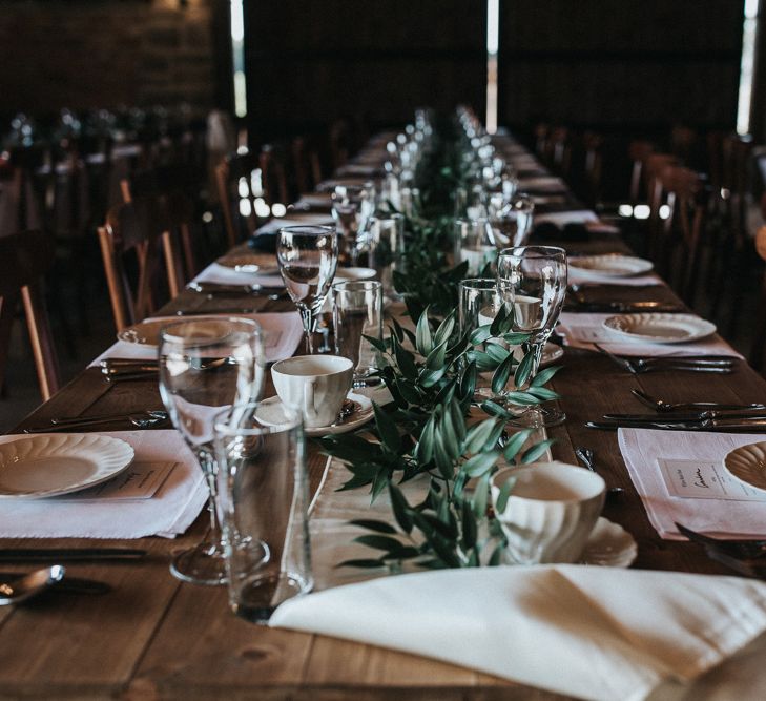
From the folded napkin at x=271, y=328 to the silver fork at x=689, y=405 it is 23.6 inches.
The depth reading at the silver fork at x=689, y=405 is 59.8 inches.
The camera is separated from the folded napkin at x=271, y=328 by 74.8 inches.
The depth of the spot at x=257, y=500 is 43.7 inches.
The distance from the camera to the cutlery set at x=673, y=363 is 66.2 inches.
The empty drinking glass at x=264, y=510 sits 43.9 inches from the camera.
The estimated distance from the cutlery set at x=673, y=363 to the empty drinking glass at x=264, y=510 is 27.9 inches.
